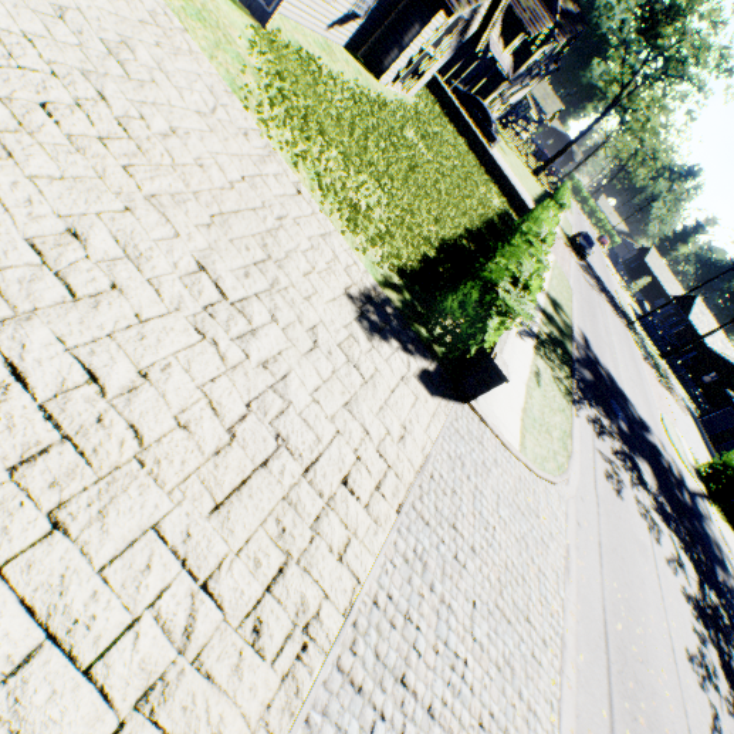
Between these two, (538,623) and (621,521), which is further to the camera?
(621,521)

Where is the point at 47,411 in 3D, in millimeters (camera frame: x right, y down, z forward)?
(-2274, 313, 3326)

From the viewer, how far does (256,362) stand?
502 cm

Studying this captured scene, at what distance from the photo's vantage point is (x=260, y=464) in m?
4.39

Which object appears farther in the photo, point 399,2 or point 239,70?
point 399,2

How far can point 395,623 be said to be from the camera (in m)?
4.55

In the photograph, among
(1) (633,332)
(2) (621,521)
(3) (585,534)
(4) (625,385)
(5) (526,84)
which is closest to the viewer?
(3) (585,534)

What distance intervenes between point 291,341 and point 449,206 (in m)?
10.9

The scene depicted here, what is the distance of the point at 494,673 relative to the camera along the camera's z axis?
511 centimetres

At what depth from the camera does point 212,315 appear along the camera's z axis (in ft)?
16.1

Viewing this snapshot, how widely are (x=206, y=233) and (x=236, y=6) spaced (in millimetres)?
7864

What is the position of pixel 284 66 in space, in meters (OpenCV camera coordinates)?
(-1.83, -6.73, 10.15)

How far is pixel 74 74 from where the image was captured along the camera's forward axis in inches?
208

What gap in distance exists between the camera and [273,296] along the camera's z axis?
5.83 m

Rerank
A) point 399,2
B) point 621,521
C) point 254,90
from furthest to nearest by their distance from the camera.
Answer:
point 399,2, point 621,521, point 254,90

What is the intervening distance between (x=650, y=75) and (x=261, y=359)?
1986 inches

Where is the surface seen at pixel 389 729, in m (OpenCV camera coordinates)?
(0.20, 3.10, 3.92)

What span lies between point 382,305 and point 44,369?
5.26m

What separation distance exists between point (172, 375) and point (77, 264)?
1.26 m

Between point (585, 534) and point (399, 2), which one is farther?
point (399, 2)

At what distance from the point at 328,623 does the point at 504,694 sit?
2545 millimetres

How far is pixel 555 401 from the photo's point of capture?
475 inches

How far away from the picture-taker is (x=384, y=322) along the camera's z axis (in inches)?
298
